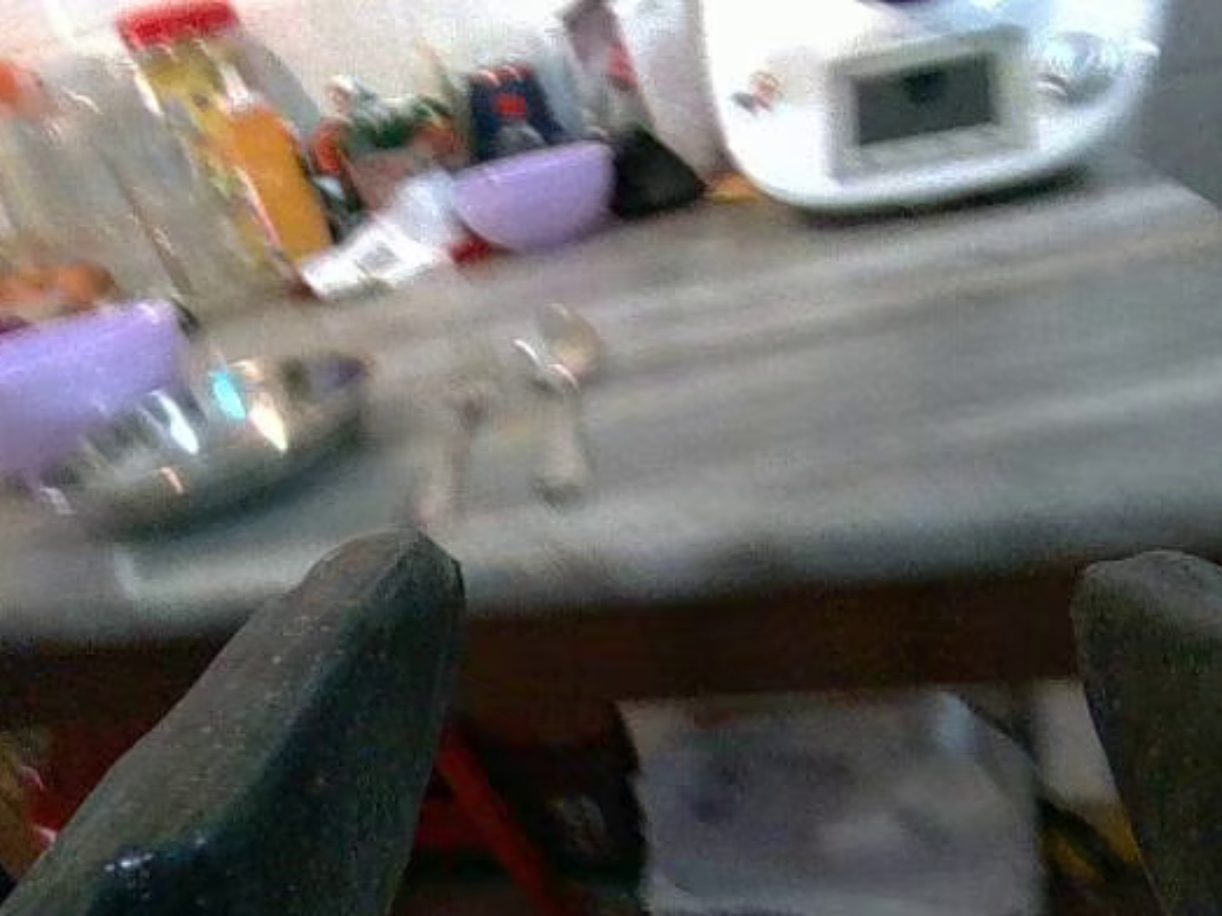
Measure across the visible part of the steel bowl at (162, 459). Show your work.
True size ≈ 16.6 cm
Edge pixels: (53, 503), (365, 378)
Size in pixels = √((365 - 53)² + (503 - 378)²) = 336 px
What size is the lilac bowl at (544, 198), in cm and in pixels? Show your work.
True size ≈ 13.2 cm
Edge pixels: (460, 218), (613, 182)
Size in pixels = √((613 - 460)² + (218 - 182)²) = 157 px
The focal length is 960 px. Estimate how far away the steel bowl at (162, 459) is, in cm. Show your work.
Depth = focal length · true size / size in pixels = 960 · 16.6 / 336 = 47.4 cm
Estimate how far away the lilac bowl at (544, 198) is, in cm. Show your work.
Depth = focal length · true size / size in pixels = 960 · 13.2 / 157 = 80.7 cm
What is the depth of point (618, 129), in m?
0.869
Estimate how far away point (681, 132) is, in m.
0.854
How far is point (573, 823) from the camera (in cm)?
107.2
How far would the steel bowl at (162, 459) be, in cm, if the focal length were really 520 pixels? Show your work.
Depth = focal length · true size / size in pixels = 520 · 16.6 / 336 = 25.7 cm
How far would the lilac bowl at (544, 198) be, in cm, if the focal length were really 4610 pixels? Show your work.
Depth = focal length · true size / size in pixels = 4610 · 13.2 / 157 = 387.6 cm
